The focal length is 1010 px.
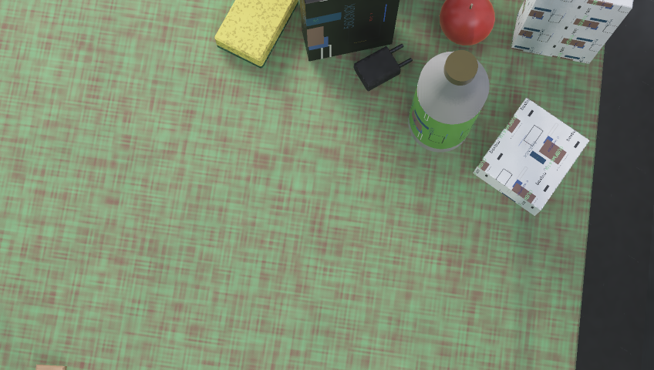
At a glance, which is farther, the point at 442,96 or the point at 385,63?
the point at 385,63

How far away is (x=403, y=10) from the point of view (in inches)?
44.81

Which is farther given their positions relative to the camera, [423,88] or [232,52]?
[232,52]

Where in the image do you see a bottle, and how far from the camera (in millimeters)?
[447,100], 956 millimeters

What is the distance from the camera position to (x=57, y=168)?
1.102 metres

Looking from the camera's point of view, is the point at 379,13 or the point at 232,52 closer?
the point at 379,13

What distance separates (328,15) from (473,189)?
0.252m

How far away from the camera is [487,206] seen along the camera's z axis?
109.2 centimetres

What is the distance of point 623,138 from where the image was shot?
207.5 cm

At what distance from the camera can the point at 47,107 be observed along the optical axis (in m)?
1.116

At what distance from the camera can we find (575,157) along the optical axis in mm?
1067

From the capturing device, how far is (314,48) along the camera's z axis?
1.089 meters

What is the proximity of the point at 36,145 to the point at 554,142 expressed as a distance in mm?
560

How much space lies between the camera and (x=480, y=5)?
1.082 m

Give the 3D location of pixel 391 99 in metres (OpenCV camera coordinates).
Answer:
(0.071, -0.095, 1.117)

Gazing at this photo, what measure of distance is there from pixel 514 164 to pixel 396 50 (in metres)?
0.183

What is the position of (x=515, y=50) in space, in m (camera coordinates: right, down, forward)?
(0.210, -0.150, 1.128)

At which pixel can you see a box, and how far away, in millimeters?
[530, 156], 1068 millimeters

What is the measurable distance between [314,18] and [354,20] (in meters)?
0.050
